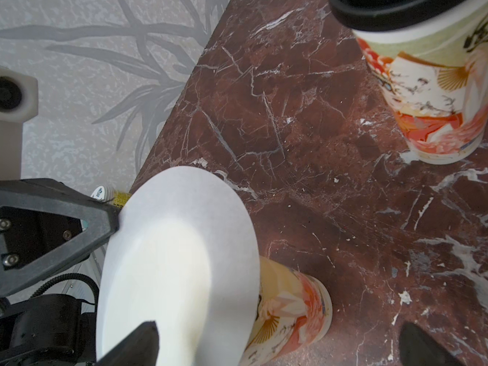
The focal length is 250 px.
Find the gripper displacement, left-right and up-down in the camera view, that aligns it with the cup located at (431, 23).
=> Adjust 6.4 centimeters to the right and 10.1 centimeters up.
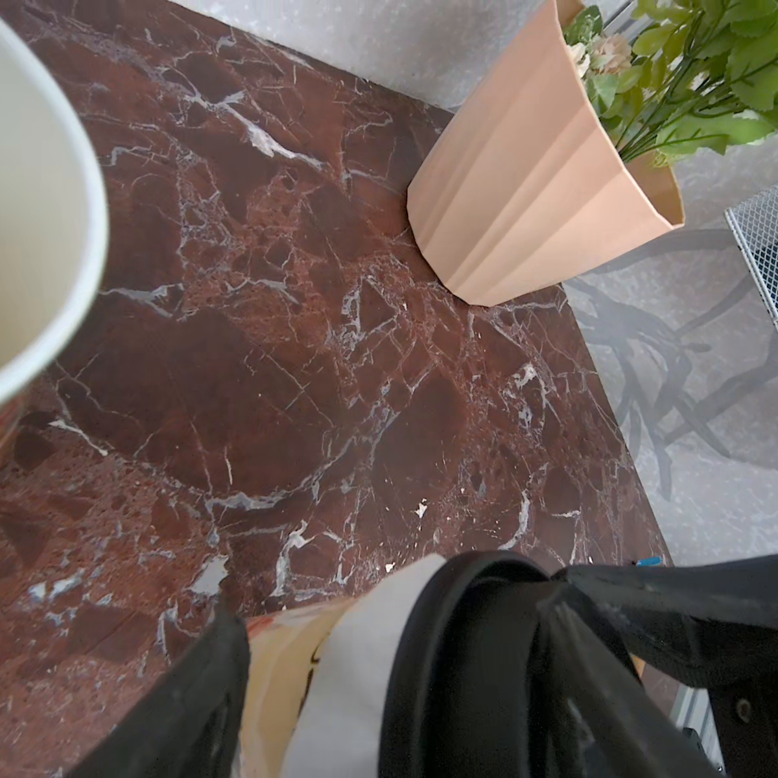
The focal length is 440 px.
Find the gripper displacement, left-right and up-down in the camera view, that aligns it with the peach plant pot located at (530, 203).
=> Adjust 10.6 centimeters to the right and 5.5 centimeters up.
